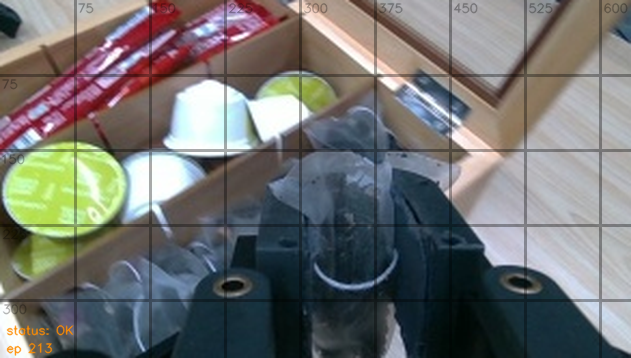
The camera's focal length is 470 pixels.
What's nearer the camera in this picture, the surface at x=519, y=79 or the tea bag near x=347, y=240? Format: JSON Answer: {"estimate": "tea bag near x=347, y=240"}
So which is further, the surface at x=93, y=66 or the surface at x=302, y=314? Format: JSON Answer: {"estimate": "surface at x=93, y=66"}
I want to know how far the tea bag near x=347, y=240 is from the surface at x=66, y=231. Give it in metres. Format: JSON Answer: {"estimate_m": 0.169}
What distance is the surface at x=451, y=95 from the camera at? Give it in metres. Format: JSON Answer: {"estimate_m": 0.246}
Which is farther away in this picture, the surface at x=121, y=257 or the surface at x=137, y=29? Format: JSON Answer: {"estimate": "surface at x=137, y=29"}
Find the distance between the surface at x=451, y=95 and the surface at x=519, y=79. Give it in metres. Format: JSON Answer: {"estimate_m": 0.036}
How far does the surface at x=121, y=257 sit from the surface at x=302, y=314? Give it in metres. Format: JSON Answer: {"estimate_m": 0.161}
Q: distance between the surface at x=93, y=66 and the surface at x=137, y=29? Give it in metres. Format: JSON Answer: {"estimate_m": 0.034}
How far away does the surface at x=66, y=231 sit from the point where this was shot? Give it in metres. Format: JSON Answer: {"estimate_m": 0.211}
